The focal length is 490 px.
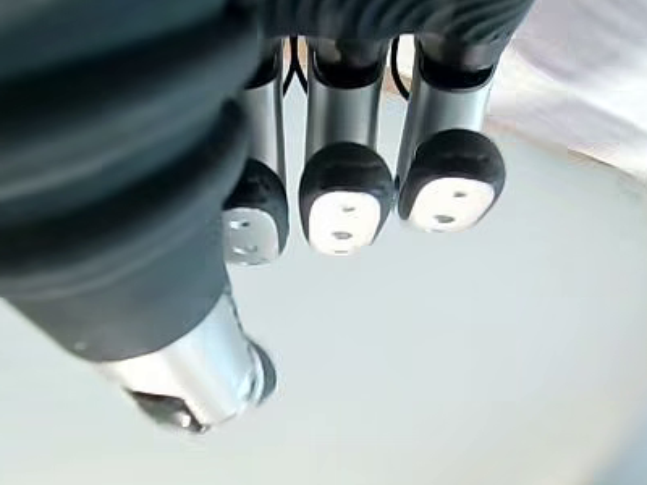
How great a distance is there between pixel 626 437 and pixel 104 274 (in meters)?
1.49

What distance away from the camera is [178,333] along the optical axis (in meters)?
0.09

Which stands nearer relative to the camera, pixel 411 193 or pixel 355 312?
pixel 411 193

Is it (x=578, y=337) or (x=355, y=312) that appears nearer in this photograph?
(x=355, y=312)

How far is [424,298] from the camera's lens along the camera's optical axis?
0.79m

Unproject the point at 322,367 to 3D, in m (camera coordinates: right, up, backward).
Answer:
(-0.001, -0.194, -0.739)

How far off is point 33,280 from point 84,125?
2.3 centimetres

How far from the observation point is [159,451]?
65.8cm

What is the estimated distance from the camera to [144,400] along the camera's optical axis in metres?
0.11

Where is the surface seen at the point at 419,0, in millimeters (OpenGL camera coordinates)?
(16, 40, -87)

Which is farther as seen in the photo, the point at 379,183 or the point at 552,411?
the point at 552,411

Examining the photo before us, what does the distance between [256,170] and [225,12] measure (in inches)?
3.03

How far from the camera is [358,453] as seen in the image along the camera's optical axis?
0.83 metres

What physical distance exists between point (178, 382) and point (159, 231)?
0.06 meters

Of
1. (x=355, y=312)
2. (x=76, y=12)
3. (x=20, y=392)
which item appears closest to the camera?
(x=76, y=12)

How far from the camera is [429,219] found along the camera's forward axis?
13.7cm

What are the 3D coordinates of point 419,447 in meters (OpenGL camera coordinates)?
(0.180, -0.383, -0.891)

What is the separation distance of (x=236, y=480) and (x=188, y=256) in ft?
2.51

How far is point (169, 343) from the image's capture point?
0.288 feet

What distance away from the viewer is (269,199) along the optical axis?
14.1 cm

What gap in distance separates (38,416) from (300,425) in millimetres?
376

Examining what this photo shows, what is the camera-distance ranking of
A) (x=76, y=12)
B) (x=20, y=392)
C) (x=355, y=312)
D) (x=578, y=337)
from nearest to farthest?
(x=76, y=12) → (x=20, y=392) → (x=355, y=312) → (x=578, y=337)

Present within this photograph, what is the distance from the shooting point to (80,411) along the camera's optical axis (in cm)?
58.8
